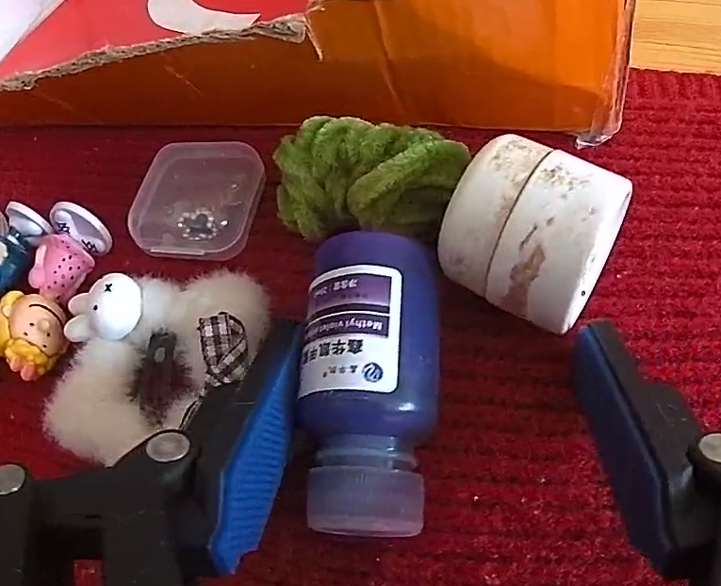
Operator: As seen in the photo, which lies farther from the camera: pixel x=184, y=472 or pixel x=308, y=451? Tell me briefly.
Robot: When pixel x=184, y=472 and pixel x=308, y=451 are compared by camera distance, the farther is pixel x=308, y=451.
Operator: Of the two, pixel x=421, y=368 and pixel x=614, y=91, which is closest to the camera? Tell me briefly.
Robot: Of pixel x=421, y=368 and pixel x=614, y=91, nearest the camera position is pixel x=421, y=368.
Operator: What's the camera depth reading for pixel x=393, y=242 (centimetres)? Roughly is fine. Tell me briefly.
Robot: Looking through the camera, pixel x=393, y=242 is about 12 cm away.
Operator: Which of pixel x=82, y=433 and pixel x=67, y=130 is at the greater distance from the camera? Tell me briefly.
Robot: Given pixel x=82, y=433 and pixel x=67, y=130, the farther one from the lens is pixel x=67, y=130.
